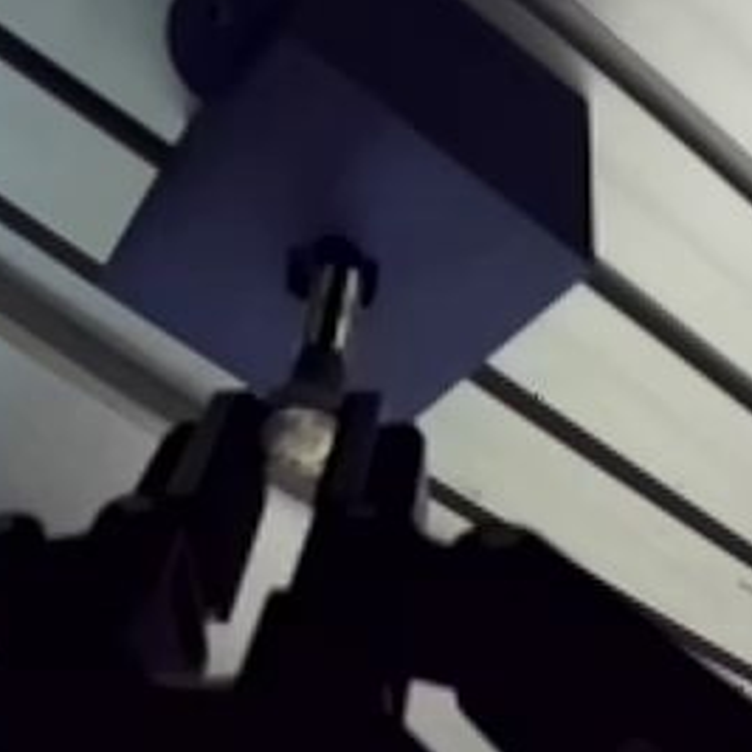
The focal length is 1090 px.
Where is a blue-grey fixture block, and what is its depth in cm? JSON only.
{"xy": [395, 133], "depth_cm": 19.4}
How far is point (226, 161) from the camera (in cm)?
19.8
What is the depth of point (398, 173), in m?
0.20
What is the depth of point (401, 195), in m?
0.20
